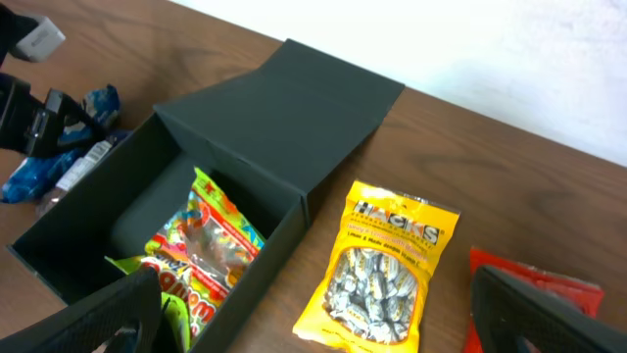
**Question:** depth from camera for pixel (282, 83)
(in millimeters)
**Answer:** Roughly 444 millimeters

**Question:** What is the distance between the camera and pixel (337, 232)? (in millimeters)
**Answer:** Roughly 348 millimeters

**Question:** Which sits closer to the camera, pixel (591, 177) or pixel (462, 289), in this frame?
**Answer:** Pixel (462, 289)

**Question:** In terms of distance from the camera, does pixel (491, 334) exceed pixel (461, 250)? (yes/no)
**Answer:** No

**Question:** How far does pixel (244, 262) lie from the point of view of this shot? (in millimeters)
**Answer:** Roughly 304 millimeters

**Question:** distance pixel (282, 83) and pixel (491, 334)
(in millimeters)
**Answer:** Roughly 407 millimeters

